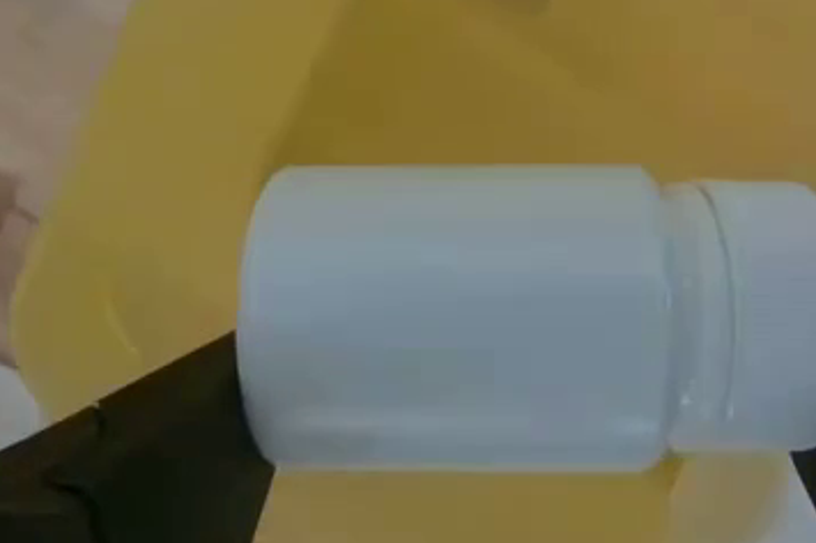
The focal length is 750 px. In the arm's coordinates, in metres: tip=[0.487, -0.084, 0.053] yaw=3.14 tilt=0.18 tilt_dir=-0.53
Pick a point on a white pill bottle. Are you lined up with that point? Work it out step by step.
White pill bottle: at (541, 323)
Going straight down, the gripper lands at: (533, 340)
Error right in the picture ≈ 0.002 m
Error up in the picture ≈ 0.013 m
Picture right, in the arm's axes = (cos(yaw), sin(yaw)) = (cos(3.14), sin(3.14)) = (-1.000, 0.002)
Picture up, in the arm's axes = (-sin(yaw), cos(yaw)) = (-0.002, -1.000)
Move = error right × picture right + error up × picture up = 0.002 × (-1.000, 0.002) + 0.013 × (-0.002, -1.000) = (-0.002, -0.013) m
Target = tip + move = (0.487, -0.084) + (-0.002, -0.013) = (0.485, -0.097) m
Length of the move = √((-0.002)² + (-0.013)²) = 0.013 m
Lined up (within 0.02 m)? 0.013 < 0.02, so yes
